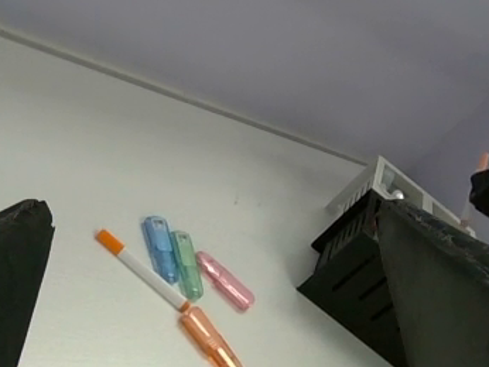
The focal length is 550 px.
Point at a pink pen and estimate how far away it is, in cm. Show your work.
Pixel: (232, 288)
Edge pixels: (197, 253), (250, 305)
Size in pixels = √((250 - 197)² + (305 - 253)²) = 74 px
Real size ≈ 8.4 cm
Distance from the camera = focal length · real size / size in pixels = 550 · 8.4 / 74 = 62.4 cm
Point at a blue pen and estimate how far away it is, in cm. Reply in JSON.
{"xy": [156, 232], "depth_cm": 61.7}
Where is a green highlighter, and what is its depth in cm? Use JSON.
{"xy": [191, 281], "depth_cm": 60.0}
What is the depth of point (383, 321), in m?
0.68
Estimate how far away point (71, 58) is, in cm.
77.6
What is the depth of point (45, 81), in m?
0.71
